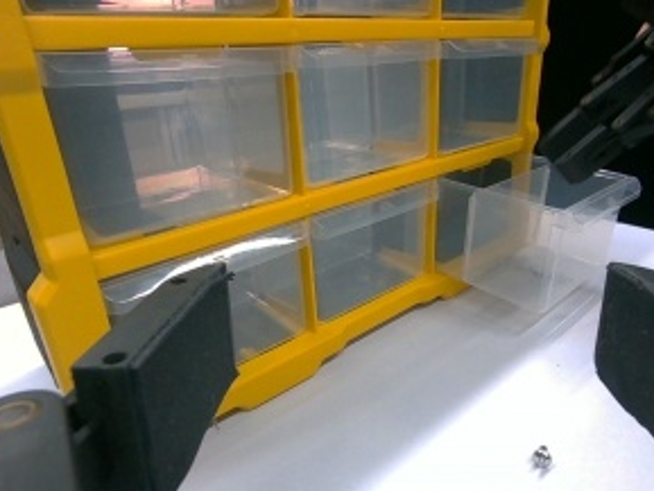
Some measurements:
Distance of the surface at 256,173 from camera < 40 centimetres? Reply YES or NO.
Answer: YES
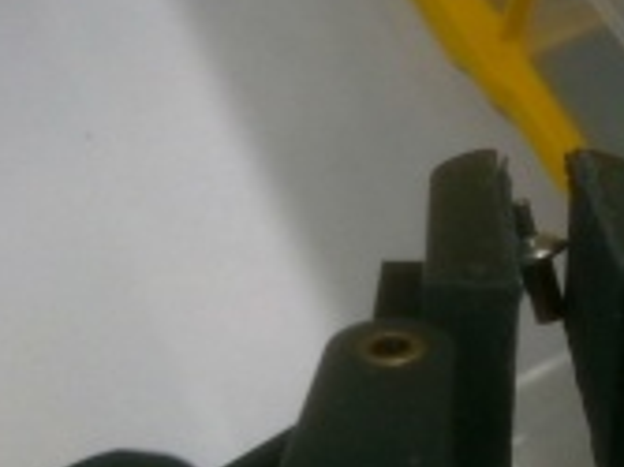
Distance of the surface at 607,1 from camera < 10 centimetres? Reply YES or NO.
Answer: NO
